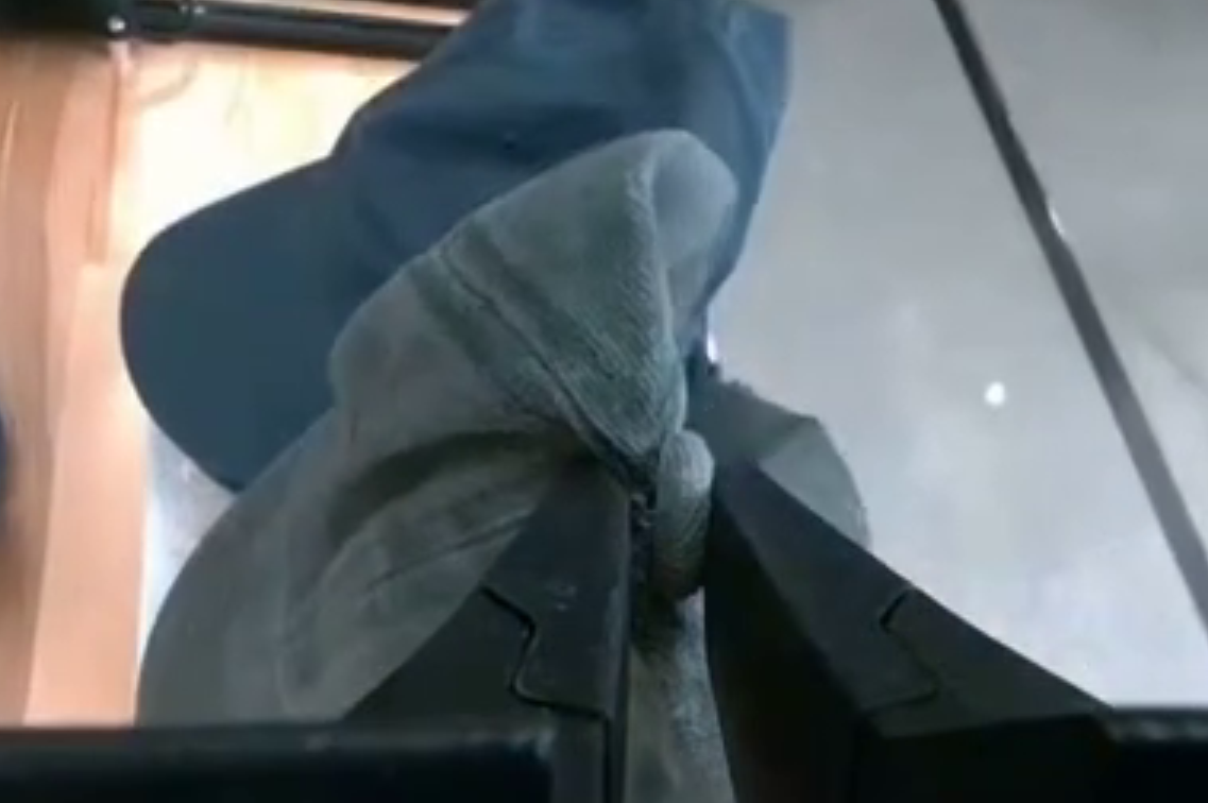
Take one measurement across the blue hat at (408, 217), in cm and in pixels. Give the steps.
True size ≈ 24.0 cm
Edges: (121, 337), (787, 61)
Apparent size = √((787 - 121)² + (337 - 61)²) = 721 px
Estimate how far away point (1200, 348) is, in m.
2.070
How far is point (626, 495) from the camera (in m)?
0.097
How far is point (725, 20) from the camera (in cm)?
29.5
